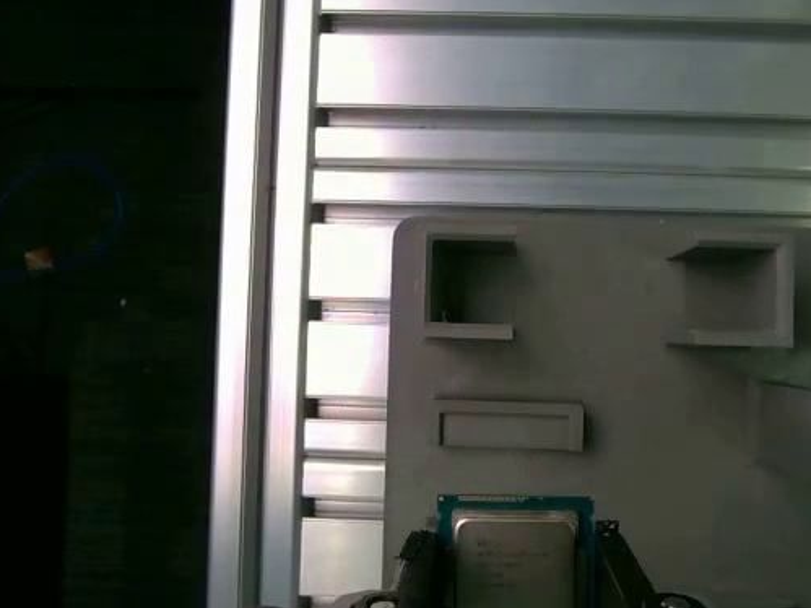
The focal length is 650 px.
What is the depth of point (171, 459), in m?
1.11
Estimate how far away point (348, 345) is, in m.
0.26
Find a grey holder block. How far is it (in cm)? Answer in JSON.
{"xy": [735, 278], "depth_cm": 24.6}
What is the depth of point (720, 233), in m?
0.22
